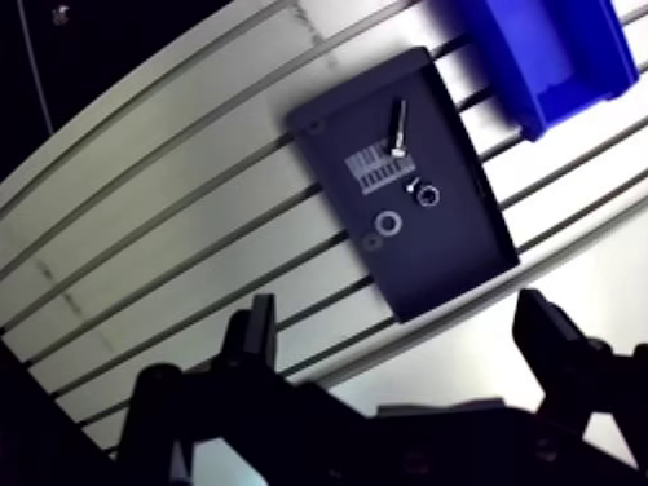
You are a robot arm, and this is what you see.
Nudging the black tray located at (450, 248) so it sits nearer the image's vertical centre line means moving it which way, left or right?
left

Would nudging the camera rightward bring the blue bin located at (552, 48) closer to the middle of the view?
yes

